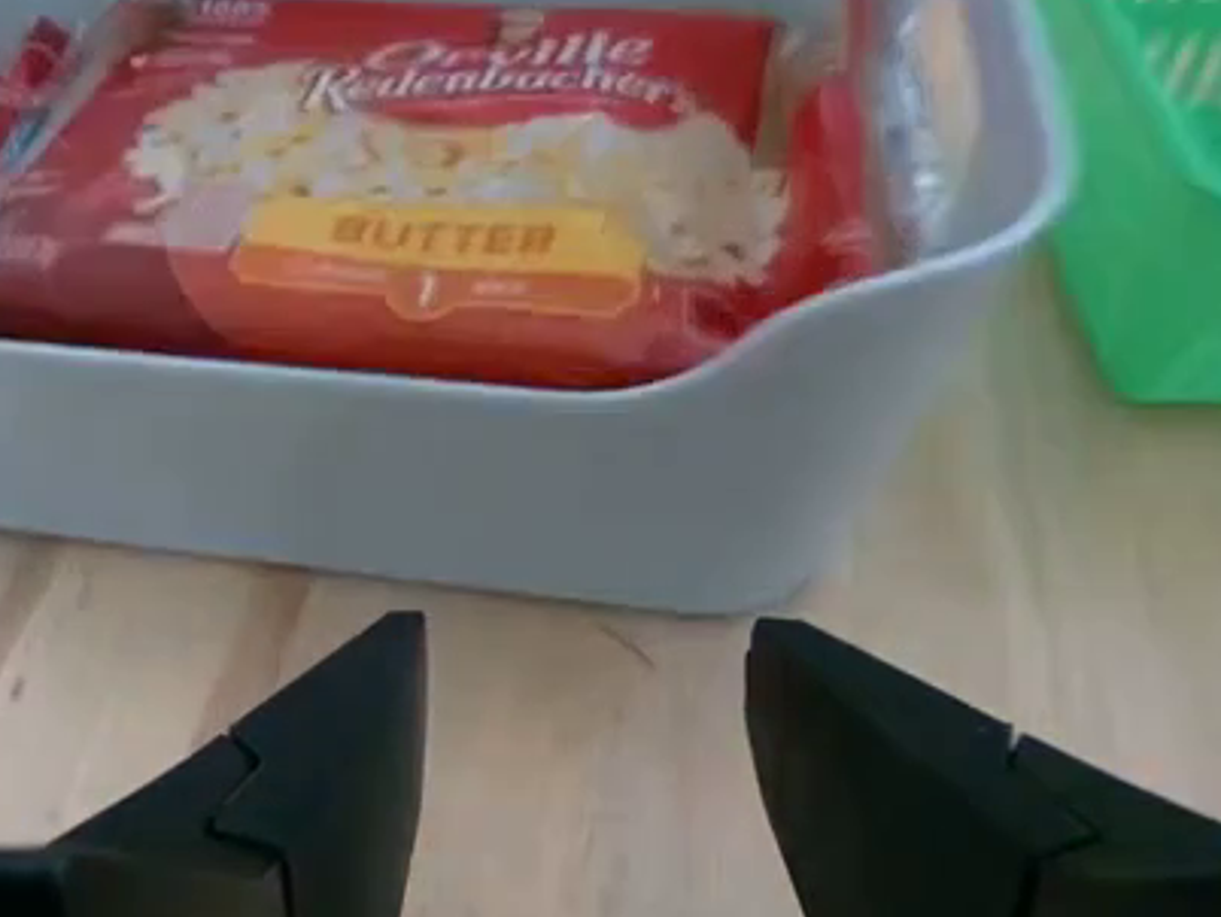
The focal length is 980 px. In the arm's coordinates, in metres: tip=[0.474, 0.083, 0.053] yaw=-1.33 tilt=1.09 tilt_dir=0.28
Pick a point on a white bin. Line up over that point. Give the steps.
White bin: pixel (660, 496)
Going straight down, the gripper lands at: (582, 819)
Offset right in the picture ~ 0.012 m
Offset up in the picture ~ 0.027 m
Picture right, in the arm's axes = (cos(yaw), sin(yaw)) = (cos(-1.33), sin(-1.33)) = (0.238, -0.971)
Picture up, in the arm's axes = (-sin(yaw), cos(yaw)) = (0.971, 0.238)
Move = offset right * picture right + offset up * picture up = 0.012 * (0.238, -0.971) + 0.027 * (0.971, 0.238) = (0.029, -0.005) m
Target = tip + move = (0.474, 0.083) + (0.029, -0.005) = (0.503, 0.078) m
Distance to move = sqrt(0.029**2 + (-0.005)**2) = 0.029 m
Lined up already (within 0.02 m)? 0.029 >= 0.02, so no
